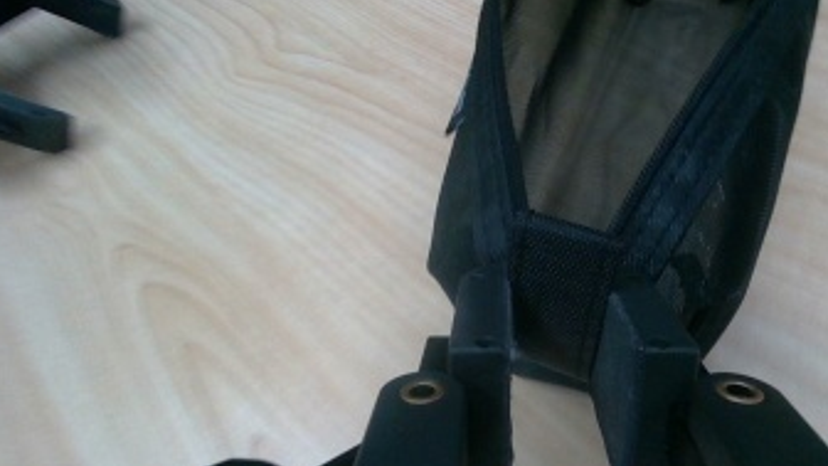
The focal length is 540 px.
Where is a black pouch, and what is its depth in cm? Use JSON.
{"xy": [669, 183], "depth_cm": 9.4}
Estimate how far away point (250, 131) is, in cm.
24.5
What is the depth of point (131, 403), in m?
0.180
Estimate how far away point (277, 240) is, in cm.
20.8
